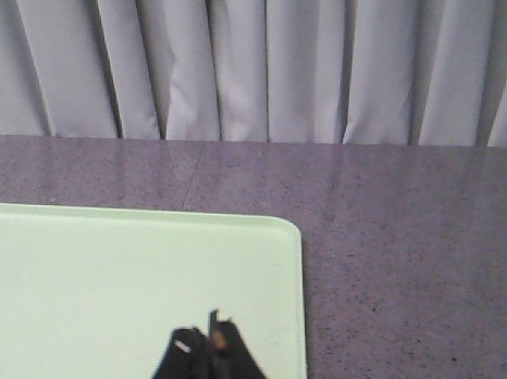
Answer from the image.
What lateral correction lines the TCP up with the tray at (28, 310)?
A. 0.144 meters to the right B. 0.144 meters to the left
B.
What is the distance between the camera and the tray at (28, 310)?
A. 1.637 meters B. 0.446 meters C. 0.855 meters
B.
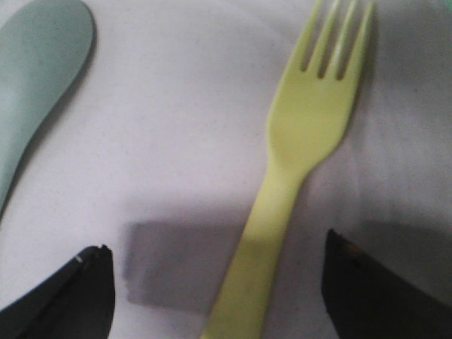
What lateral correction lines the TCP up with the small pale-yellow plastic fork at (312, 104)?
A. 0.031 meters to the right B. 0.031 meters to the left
A.
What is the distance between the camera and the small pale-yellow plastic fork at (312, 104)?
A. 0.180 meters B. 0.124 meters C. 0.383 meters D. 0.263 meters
B.
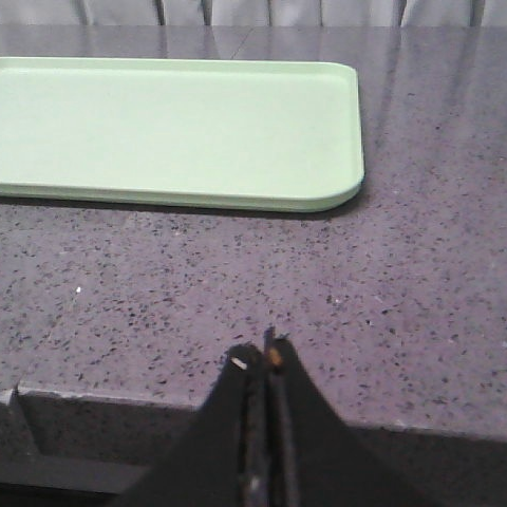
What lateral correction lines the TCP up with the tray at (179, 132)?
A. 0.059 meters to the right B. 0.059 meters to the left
B.
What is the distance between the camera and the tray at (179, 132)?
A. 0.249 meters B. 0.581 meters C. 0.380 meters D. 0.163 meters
C.
